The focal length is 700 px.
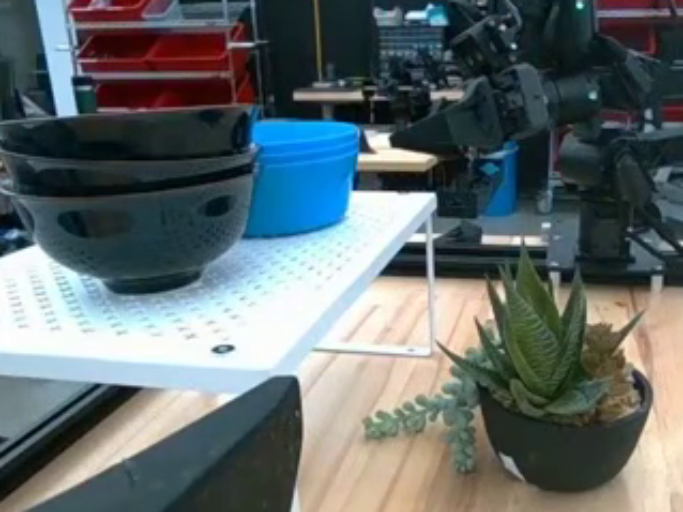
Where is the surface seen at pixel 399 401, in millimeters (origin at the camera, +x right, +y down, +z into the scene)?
(45, 110, 520)

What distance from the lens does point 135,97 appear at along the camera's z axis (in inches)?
181.49

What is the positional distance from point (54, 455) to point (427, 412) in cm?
26.8

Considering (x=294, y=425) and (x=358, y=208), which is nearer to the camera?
(x=294, y=425)

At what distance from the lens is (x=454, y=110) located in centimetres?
59.8

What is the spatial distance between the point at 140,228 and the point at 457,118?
35.2 cm

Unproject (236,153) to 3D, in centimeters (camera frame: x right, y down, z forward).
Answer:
(-4.6, -4.7, 33.1)

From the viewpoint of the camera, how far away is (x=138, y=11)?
4.468 m

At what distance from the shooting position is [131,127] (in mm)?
305

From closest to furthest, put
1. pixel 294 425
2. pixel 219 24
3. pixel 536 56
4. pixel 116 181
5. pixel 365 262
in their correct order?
pixel 294 425 < pixel 116 181 < pixel 365 262 < pixel 536 56 < pixel 219 24

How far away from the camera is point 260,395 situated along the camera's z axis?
0.098 meters

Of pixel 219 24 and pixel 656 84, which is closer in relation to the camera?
pixel 656 84

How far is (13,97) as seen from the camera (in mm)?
2727

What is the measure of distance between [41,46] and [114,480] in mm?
5571

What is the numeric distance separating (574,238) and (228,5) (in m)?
4.276

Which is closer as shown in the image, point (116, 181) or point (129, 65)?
point (116, 181)

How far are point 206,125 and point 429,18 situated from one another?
171.33 inches

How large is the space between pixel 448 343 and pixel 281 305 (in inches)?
13.00

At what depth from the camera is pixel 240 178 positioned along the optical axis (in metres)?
0.339

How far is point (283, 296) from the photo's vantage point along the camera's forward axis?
34.0 cm

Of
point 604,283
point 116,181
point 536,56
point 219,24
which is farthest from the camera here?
point 219,24

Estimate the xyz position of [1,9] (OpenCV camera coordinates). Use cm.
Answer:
(-224.1, -163.7, 507.9)

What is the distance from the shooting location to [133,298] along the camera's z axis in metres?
0.354
